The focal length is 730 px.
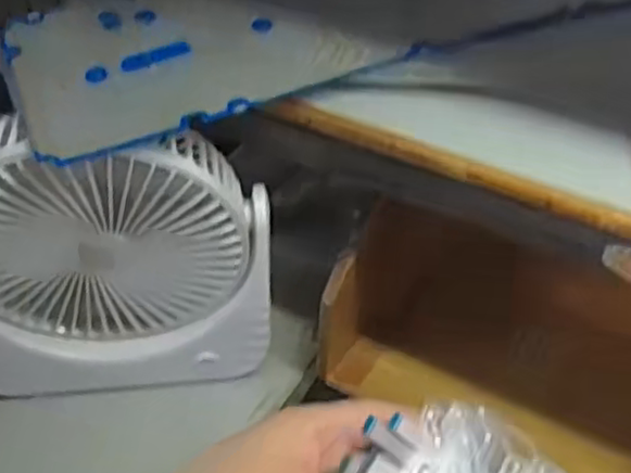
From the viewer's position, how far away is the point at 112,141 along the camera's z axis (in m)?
0.358

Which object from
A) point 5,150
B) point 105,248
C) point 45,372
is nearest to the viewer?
point 5,150

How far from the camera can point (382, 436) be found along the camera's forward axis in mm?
349

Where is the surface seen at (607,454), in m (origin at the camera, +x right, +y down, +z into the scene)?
(0.182, 0.136, 0.453)

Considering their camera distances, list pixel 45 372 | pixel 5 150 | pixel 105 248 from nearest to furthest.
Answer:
pixel 5 150 → pixel 105 248 → pixel 45 372

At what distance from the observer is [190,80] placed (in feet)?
1.260

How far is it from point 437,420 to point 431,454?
1.7 cm

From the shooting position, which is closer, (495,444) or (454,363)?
(495,444)

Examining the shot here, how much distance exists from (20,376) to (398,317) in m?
0.252

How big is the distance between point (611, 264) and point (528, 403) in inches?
7.07

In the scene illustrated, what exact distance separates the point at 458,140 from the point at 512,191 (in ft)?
0.125

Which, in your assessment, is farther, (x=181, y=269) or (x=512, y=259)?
(x=512, y=259)

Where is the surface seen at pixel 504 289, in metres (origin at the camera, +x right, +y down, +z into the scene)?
(0.133, 0.037, 0.512)

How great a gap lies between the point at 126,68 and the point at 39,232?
9.9 cm

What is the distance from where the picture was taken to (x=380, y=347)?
1.652 ft

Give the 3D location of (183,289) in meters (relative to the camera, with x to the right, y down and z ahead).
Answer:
(-0.081, 0.032, 0.448)

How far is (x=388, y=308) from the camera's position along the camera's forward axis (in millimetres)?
509

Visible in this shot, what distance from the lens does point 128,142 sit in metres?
0.357

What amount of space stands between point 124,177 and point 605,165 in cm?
23.7

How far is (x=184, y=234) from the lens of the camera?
41.3 cm

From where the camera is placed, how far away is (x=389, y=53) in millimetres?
383

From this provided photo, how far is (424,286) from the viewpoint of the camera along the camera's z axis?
20.20 inches
